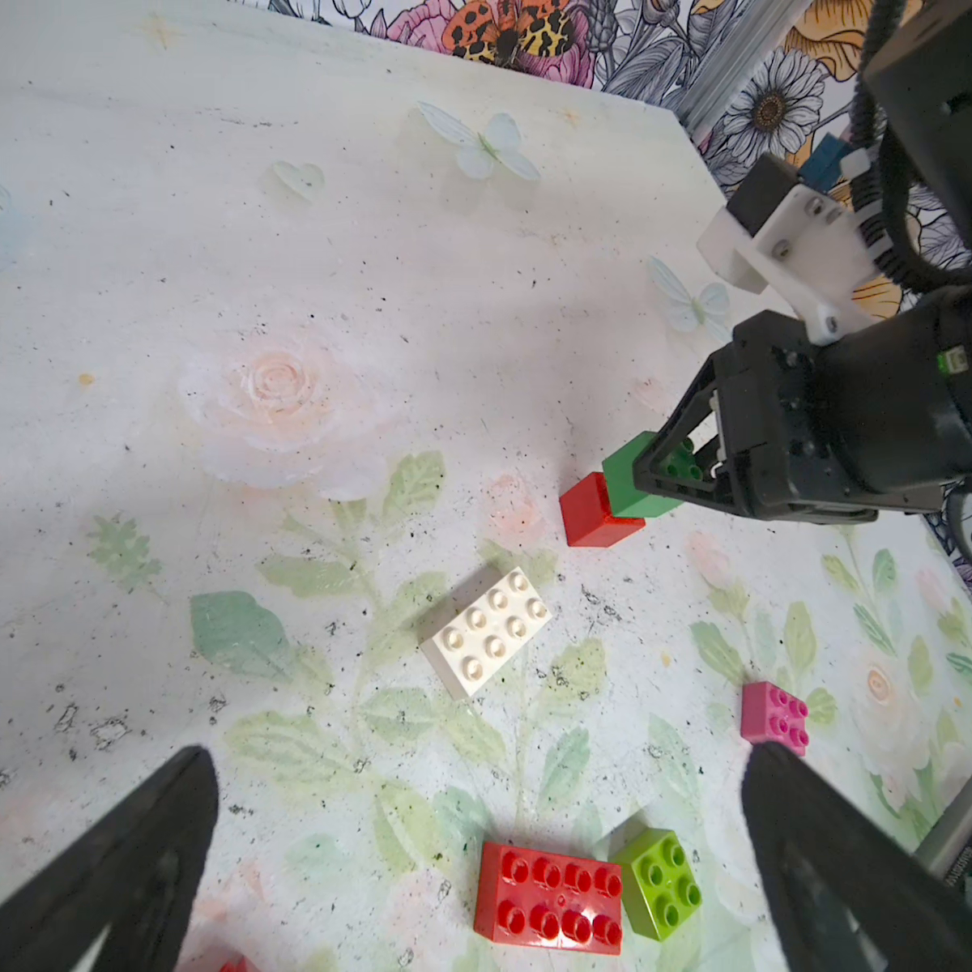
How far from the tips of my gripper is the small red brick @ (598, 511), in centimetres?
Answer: 23.0
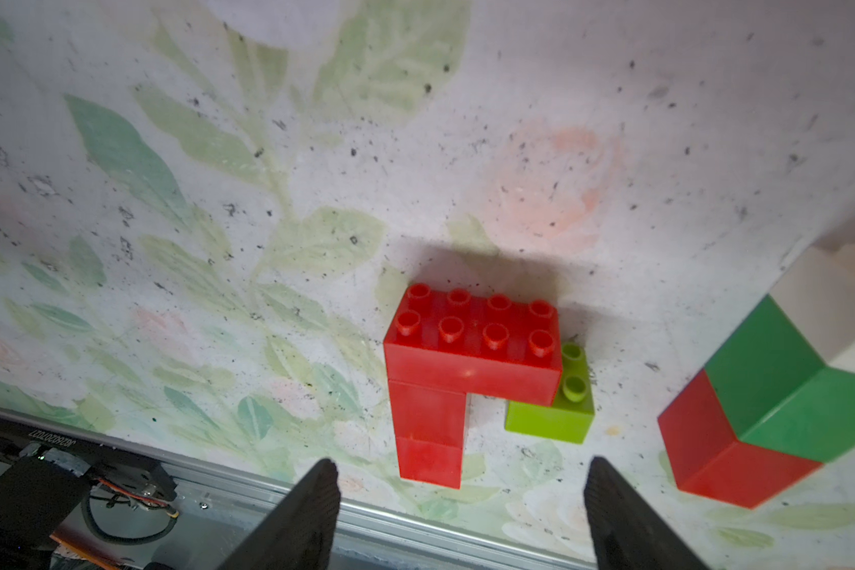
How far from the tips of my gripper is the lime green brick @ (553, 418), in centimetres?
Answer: 4.9
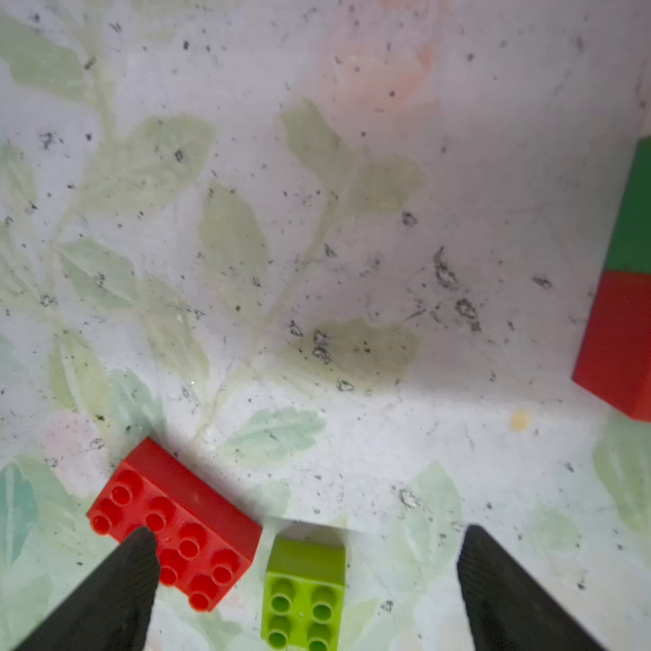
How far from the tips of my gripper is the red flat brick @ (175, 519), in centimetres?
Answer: 7.8
